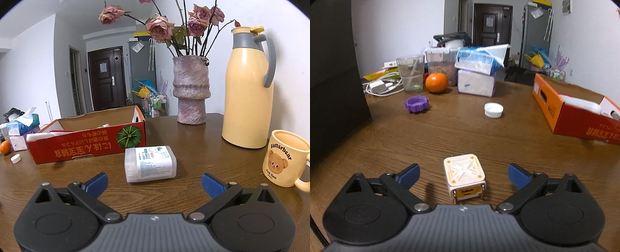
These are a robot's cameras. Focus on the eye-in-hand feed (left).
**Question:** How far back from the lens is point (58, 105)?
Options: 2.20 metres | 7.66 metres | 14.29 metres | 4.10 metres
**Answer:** 2.20 metres

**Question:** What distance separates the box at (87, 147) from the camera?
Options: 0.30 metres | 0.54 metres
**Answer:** 0.30 metres

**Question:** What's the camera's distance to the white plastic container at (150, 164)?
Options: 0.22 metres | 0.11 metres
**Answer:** 0.22 metres

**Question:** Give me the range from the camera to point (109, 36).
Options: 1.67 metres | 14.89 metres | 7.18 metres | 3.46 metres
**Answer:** 3.46 metres

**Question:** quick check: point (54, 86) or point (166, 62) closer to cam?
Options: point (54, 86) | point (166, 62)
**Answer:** point (166, 62)

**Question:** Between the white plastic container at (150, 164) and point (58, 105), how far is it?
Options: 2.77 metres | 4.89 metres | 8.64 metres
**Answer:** 2.77 metres

